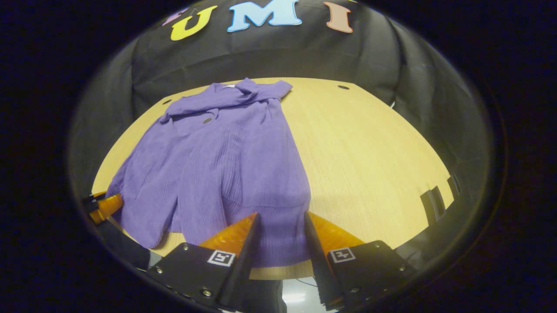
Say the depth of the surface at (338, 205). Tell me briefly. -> 0.142 m or so.
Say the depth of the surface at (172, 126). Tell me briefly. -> 0.251 m or so.
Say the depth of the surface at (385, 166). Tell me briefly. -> 0.177 m or so.
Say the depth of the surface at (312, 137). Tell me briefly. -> 0.221 m or so.
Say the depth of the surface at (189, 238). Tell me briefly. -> 0.101 m or so.
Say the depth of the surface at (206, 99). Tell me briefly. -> 0.304 m or so.
